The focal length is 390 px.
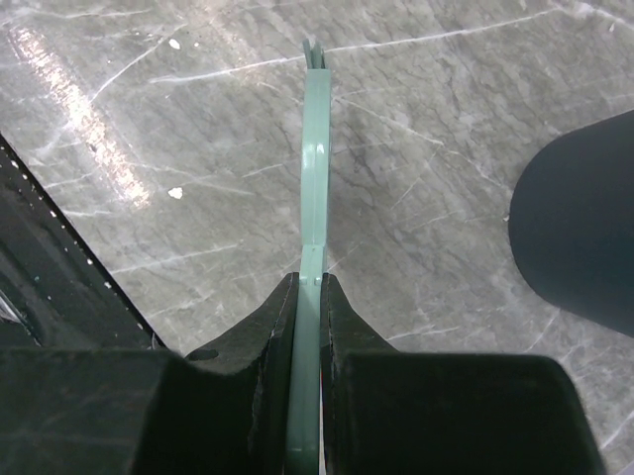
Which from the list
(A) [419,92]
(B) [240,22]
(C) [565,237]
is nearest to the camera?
(C) [565,237]

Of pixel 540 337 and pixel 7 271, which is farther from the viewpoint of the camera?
pixel 540 337

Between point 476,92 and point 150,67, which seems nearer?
point 150,67

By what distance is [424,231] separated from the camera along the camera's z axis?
0.31 m

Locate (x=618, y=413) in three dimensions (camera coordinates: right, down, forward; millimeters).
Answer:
(268, 162, 351)

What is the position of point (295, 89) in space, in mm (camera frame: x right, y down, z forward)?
(-22, -110, 293)

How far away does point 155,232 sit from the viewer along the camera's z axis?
0.28 meters

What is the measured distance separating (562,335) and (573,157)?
0.533ft

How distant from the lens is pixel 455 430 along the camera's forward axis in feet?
0.09

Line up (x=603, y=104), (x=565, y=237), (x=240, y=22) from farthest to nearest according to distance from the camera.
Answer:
1. (x=603, y=104)
2. (x=240, y=22)
3. (x=565, y=237)

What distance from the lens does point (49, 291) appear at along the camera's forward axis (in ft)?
0.90

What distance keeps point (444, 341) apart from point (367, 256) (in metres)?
0.10

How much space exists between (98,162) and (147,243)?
0.07 m

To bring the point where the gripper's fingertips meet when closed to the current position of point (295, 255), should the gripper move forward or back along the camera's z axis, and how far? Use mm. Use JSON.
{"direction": "forward", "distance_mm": 151}

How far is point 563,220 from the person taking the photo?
0.852 feet

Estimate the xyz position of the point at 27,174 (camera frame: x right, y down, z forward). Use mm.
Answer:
(-208, -43, 269)

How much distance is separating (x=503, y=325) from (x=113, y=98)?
1.159ft

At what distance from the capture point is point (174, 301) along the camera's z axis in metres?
0.29

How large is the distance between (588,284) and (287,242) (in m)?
0.21

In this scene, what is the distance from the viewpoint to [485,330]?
0.33m

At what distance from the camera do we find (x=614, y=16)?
0.33m

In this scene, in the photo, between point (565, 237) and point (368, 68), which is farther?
point (368, 68)

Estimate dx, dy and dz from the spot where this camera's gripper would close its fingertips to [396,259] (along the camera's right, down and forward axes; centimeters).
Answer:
(6.3, 0.1, 16.2)

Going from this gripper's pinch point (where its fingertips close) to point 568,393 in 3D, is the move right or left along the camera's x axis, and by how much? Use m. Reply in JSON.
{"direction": "right", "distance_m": 0.026}

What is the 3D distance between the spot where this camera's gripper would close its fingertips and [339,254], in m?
0.16

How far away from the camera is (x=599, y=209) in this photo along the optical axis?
0.23 metres

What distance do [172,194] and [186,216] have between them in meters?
0.02
